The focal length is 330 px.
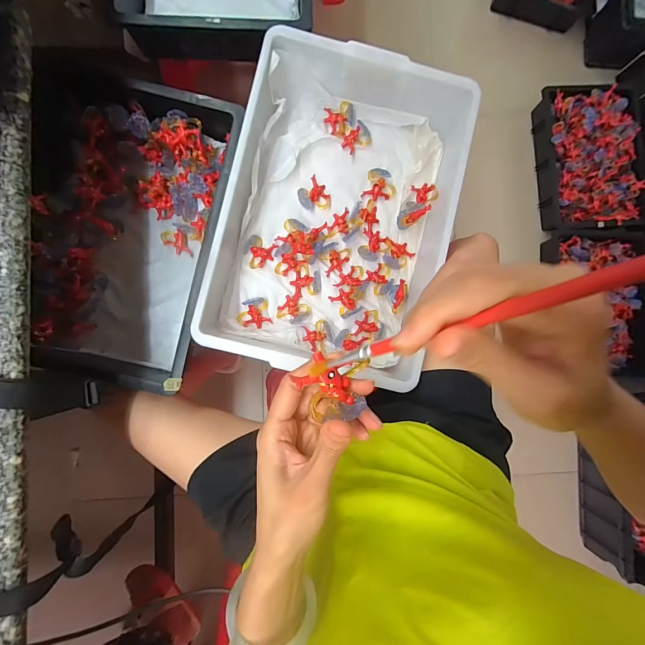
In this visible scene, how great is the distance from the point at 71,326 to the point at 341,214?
1.624 feet

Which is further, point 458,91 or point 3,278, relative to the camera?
point 458,91

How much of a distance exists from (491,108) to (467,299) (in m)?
1.475

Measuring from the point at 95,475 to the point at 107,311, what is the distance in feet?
2.726

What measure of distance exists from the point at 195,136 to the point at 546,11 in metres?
1.474

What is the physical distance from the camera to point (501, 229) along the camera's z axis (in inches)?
46.52

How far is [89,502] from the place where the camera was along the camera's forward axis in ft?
3.518

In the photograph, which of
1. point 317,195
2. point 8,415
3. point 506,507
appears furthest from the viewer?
point 317,195

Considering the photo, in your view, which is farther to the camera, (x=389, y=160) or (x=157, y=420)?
(x=389, y=160)

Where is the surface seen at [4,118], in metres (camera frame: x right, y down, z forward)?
(-0.322, -0.207, 0.336)

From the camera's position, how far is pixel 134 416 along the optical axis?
1.666ft

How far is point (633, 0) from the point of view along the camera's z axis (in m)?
1.090

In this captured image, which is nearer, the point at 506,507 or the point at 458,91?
the point at 506,507

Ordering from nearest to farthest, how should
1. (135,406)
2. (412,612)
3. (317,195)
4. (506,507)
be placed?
(412,612) → (506,507) → (135,406) → (317,195)

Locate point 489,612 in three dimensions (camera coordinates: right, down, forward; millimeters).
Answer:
(94, 164, 187)

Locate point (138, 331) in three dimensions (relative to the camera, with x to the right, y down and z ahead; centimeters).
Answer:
(-32.0, 1.6, 57.5)

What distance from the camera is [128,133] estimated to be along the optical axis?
1.771 feet

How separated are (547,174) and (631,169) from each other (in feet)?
0.894

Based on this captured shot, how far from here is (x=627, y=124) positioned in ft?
3.524

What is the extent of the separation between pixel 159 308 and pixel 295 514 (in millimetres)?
472

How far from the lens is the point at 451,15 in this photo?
118.3 centimetres

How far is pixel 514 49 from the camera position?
4.174ft

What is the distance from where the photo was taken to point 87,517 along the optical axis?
1061mm
